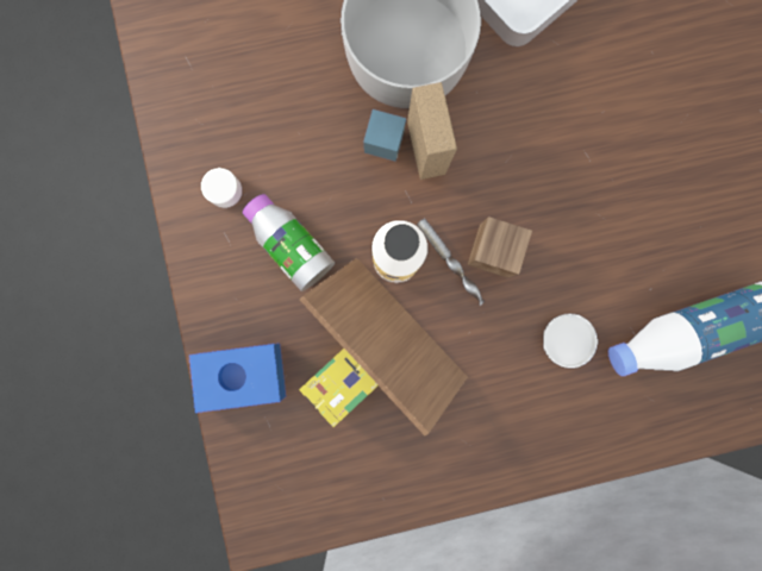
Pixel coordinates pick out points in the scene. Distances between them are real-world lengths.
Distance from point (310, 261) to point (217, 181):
13.2 cm
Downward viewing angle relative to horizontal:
86°
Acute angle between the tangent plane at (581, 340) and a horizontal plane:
0°
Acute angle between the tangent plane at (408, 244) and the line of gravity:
90°
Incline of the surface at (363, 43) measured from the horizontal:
0°
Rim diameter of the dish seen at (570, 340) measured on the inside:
5.3 cm
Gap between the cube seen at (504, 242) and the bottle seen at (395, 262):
5.1 cm
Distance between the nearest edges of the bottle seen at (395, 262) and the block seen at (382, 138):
8.2 cm
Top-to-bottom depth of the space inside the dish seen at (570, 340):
0.7 cm
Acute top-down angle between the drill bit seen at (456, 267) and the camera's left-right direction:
53°
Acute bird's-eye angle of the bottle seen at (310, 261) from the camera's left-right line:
49°
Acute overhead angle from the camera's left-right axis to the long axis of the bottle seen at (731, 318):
19°
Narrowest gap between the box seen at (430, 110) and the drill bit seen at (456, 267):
4.3 cm
